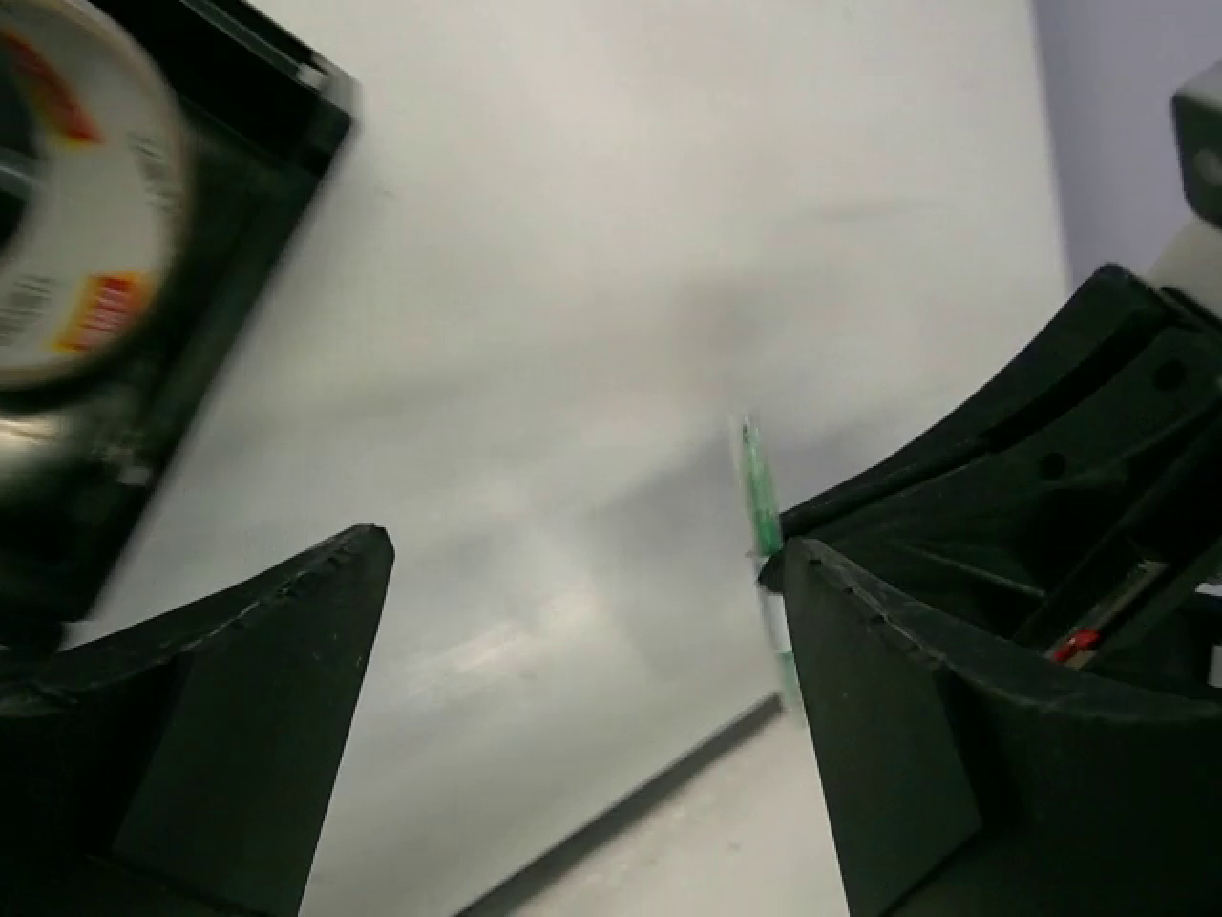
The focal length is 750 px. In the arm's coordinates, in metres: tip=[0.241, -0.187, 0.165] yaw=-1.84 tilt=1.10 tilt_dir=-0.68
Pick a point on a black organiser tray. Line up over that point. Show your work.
Black organiser tray: at (86, 447)
Spot straight below the gripper: (336, 537)
Offset right in the picture ≈ -0.076 m
Offset up in the picture ≈ 0.028 m
Picture right, in the arm's axes = (cos(yaw), sin(yaw)) = (cos(-1.84), sin(-1.84)) = (-0.266, -0.964)
Picture up, in the arm's axes = (-sin(yaw), cos(yaw)) = (0.964, -0.266)
Move = offset right × picture right + offset up × picture up = -0.076 × (-0.266, -0.964) + 0.028 × (0.964, -0.266) = (0.047, 0.066) m
Goal = tip + move = (0.241, -0.187) + (0.047, 0.066) = (0.288, -0.121) m
Distance to move = √(0.047² + 0.066²) = 0.081 m
Lined up before moving (within 0.02 m)? 0.081 ≥ 0.02, so no
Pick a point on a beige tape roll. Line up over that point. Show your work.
Beige tape roll: at (96, 247)
Spot straight below the gripper: (336, 537)
Offset right in the picture ≈ -0.078 m
Offset up in the picture ≈ 0.077 m
Picture right, in the arm's axes = (cos(yaw), sin(yaw)) = (cos(-1.84), sin(-1.84)) = (-0.266, -0.964)
Picture up, in the arm's axes = (-sin(yaw), cos(yaw)) = (0.964, -0.266)
Move = offset right × picture right + offset up × picture up = -0.078 × (-0.266, -0.964) + 0.077 × (0.964, -0.266) = (0.095, 0.055) m
Goal = tip + move = (0.241, -0.187) + (0.095, 0.055) = (0.336, -0.132) m
Distance to move = √(0.095² + 0.055²) = 0.110 m
Lined up before moving (within 0.02 m)? 0.110 ≥ 0.02, so no
